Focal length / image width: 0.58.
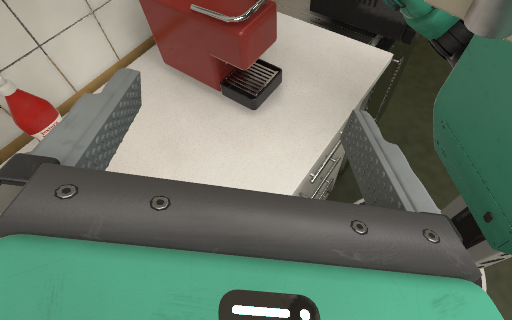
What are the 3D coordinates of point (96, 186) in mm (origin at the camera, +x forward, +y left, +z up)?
(71, 38, -6)

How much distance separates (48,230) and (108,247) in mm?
13

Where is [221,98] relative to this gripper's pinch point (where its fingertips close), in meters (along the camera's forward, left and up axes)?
(0.634, 0.087, 0.134)

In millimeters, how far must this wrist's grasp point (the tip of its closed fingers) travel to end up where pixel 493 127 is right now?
472

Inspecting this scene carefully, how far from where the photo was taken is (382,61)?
2.719 ft

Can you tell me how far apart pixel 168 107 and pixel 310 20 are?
59.5cm

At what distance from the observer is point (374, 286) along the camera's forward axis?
6.5 cm

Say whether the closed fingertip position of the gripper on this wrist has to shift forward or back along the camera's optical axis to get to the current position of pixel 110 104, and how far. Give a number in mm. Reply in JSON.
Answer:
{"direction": "back", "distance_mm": 41}

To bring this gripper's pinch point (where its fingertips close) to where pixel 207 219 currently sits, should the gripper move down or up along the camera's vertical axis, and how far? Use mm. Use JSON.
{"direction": "down", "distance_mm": 42}

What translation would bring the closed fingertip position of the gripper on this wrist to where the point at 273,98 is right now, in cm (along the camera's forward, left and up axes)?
(62.2, -4.9, 13.1)

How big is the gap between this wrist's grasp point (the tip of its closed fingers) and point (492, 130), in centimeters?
47.4

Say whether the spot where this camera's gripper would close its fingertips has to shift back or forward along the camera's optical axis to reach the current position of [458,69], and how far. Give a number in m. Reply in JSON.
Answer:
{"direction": "forward", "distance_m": 0.349}

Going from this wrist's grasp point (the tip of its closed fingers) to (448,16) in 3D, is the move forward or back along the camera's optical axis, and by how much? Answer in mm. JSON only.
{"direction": "forward", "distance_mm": 346}

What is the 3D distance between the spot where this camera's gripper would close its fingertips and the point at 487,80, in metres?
0.469

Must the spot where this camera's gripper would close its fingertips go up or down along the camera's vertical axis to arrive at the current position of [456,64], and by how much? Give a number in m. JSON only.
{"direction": "up", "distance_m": 0.135}

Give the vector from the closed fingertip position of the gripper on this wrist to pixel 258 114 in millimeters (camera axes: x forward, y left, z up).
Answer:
(597, -10, 86)

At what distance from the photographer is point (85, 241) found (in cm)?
6.1

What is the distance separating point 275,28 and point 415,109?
1.535 metres

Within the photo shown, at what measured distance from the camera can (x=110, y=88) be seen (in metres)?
0.130

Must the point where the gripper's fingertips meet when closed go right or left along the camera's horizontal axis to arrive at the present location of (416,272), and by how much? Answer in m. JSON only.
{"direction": "right", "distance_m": 0.043}
